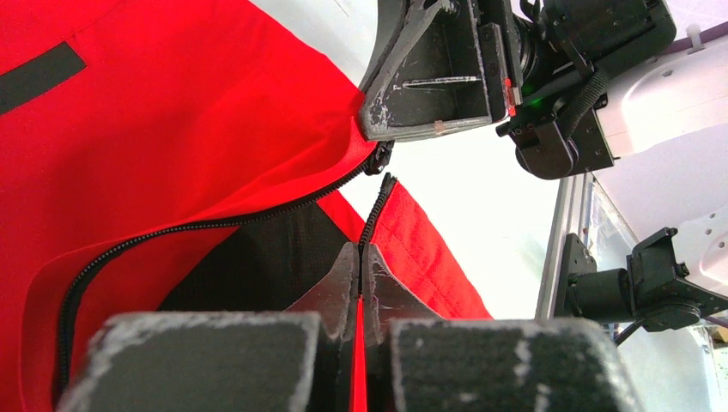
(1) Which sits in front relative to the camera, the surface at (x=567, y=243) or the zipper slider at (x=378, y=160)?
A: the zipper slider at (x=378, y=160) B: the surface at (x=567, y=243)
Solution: A: the zipper slider at (x=378, y=160)
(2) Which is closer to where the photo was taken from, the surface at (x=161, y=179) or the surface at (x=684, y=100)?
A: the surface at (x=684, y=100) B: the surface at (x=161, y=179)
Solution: B: the surface at (x=161, y=179)
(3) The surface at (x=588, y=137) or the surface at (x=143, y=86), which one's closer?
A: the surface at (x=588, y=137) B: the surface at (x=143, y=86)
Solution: B: the surface at (x=143, y=86)
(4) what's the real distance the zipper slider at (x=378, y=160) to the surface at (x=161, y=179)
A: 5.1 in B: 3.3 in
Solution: A: 5.1 in
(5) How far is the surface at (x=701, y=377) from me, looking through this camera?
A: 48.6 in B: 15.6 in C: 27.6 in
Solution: C: 27.6 in
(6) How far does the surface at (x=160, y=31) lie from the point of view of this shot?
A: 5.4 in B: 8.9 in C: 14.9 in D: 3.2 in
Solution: B: 8.9 in
